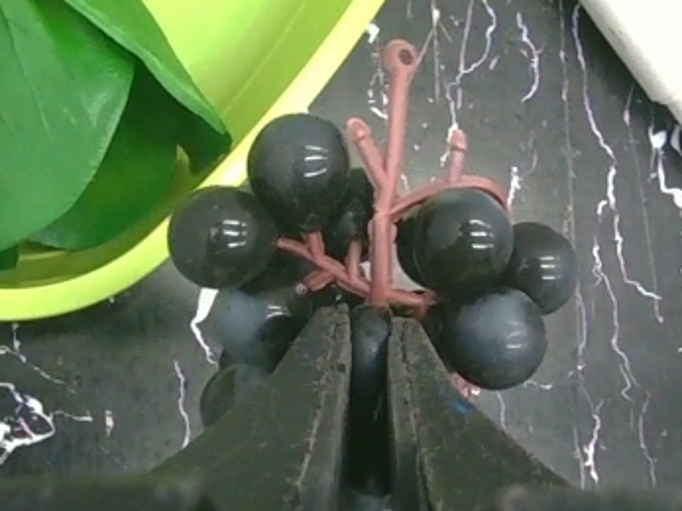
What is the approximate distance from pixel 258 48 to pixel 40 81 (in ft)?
0.37

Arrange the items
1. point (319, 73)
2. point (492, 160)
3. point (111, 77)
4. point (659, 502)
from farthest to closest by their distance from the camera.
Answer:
point (492, 160) > point (319, 73) > point (111, 77) > point (659, 502)

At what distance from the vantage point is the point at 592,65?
384 mm

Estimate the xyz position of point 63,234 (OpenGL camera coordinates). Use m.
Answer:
(-0.085, 0.007, -0.265)

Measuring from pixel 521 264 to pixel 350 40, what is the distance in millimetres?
135

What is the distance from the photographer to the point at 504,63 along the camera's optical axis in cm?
37.1

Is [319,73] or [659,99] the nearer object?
[319,73]

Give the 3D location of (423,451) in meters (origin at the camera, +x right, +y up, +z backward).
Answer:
(0.008, -0.020, -0.086)

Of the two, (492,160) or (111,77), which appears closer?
(111,77)

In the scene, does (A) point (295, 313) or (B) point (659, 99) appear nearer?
(A) point (295, 313)

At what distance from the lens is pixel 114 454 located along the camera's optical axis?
0.32 metres

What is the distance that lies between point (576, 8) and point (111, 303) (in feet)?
0.80

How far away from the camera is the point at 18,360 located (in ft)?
1.01

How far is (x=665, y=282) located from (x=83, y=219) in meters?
0.26

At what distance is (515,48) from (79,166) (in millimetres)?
215

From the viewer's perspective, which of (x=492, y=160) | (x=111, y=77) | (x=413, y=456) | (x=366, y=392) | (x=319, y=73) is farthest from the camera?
(x=492, y=160)

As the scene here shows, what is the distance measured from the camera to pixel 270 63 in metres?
0.31

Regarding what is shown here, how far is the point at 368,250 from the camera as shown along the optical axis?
15.6 centimetres

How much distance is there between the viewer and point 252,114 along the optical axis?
0.900 ft

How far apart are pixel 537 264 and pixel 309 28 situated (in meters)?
0.17

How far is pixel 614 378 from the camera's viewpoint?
37.5cm

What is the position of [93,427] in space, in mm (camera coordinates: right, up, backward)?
(-89, -62, -314)

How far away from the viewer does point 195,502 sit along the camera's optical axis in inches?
1.51
